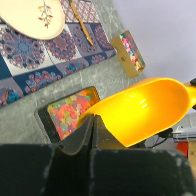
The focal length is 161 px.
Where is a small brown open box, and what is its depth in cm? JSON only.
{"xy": [128, 55], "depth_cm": 66.0}
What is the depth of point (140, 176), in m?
0.030
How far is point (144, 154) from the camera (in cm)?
3.3
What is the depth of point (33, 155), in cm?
3.3
